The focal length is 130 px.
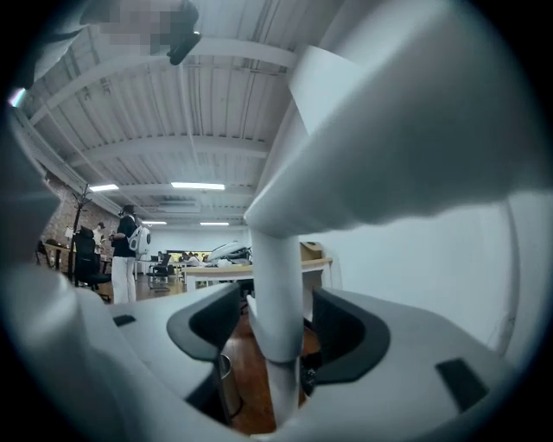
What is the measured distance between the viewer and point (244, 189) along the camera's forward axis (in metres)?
3.915

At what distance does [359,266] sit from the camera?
45.2 cm

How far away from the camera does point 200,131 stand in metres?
1.989

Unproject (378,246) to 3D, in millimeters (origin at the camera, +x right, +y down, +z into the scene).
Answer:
(358, 97, 385)

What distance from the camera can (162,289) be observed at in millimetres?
2576

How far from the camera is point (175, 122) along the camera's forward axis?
166.6 centimetres

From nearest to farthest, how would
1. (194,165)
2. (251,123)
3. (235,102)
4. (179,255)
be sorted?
(235,102)
(251,123)
(194,165)
(179,255)

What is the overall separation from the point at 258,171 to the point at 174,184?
2.048 meters

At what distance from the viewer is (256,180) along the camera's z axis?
372.9 centimetres

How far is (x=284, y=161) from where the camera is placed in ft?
6.024

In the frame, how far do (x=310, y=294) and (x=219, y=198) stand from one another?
13.817ft

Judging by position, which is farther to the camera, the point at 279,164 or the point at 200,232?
the point at 200,232

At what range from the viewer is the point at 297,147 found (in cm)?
144.3

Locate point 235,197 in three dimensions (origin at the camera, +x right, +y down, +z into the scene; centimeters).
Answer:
(-141.1, -75.3, 442.6)

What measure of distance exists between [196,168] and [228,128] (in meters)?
1.470

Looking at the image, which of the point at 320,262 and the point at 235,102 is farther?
the point at 235,102

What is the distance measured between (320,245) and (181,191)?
4016 mm
